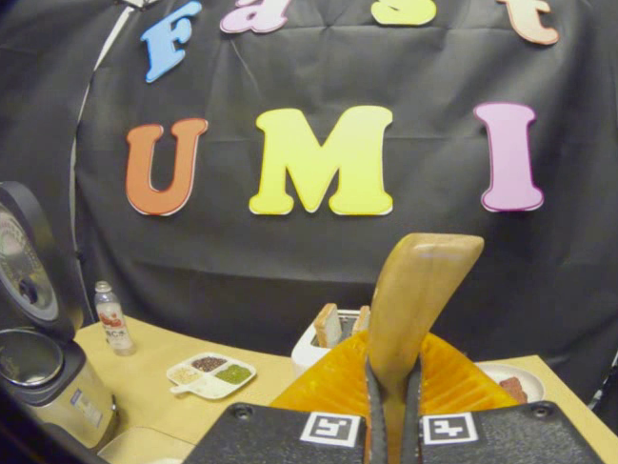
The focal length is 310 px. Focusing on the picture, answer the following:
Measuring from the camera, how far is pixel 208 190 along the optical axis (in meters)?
0.791

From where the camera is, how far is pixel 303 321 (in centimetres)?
76.5

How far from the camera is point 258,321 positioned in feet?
2.580

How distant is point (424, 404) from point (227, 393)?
0.529 meters

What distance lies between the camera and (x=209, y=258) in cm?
79.8

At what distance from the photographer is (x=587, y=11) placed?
1.368 ft

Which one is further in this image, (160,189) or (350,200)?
(160,189)

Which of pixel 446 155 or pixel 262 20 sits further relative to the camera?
pixel 262 20

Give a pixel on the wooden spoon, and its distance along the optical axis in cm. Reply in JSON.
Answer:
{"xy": [415, 299], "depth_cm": 9.3}

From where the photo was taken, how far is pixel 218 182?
78.6 cm

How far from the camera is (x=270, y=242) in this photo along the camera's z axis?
2.524 ft

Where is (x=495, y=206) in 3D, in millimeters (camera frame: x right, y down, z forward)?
(440, -65, 630)

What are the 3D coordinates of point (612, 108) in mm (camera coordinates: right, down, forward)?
(833, -398, 470)

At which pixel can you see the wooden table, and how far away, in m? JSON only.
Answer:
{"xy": [159, 366], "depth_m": 0.563}

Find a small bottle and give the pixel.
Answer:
[109, 318]

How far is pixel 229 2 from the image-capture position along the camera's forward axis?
754 mm

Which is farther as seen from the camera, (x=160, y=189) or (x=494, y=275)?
(x=160, y=189)

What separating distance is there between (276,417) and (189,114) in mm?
910

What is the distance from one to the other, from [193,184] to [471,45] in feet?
2.904

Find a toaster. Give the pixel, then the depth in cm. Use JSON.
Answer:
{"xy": [326, 338], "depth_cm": 43.7}

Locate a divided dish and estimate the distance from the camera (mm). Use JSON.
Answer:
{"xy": [211, 373], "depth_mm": 552}

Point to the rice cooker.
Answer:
[40,376]

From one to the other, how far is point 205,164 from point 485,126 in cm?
74.1
